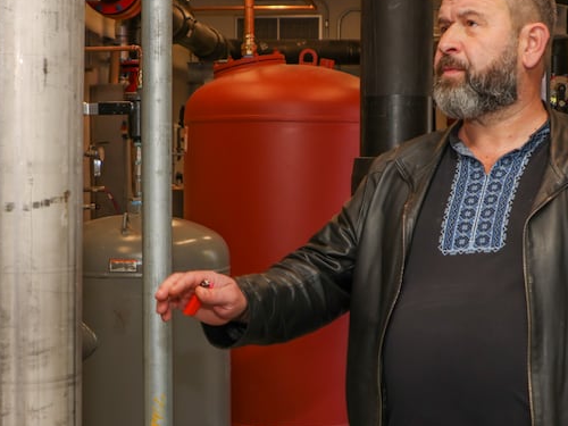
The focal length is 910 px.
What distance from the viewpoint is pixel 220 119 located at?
12.5 ft

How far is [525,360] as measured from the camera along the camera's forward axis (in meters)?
1.43

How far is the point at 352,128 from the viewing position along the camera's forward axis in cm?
381

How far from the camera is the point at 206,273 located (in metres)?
1.32

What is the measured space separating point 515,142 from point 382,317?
0.39 metres

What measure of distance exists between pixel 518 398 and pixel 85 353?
1151 mm

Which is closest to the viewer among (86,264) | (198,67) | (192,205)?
(86,264)

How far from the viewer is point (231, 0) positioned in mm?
9134

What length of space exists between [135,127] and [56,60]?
0.16m

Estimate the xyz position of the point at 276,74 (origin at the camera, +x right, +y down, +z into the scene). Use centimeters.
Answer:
(-3, -59, 383)

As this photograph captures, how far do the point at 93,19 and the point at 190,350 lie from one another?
4.49 meters

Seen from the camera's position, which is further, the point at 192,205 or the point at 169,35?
the point at 192,205

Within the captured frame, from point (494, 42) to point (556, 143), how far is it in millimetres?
208

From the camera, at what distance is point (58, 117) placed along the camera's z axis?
1.30 m

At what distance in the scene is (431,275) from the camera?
1529mm

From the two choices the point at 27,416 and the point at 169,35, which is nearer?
the point at 169,35

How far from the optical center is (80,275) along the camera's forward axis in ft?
4.62

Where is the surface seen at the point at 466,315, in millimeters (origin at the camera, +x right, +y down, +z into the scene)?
(295, 164, 1474)

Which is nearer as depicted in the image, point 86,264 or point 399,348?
point 399,348

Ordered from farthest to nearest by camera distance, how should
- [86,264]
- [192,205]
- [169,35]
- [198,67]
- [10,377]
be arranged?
1. [198,67]
2. [192,205]
3. [86,264]
4. [10,377]
5. [169,35]

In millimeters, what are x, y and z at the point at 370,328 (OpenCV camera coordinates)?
(150, 198, 1573)

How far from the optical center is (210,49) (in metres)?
7.68

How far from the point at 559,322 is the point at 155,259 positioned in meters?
0.66
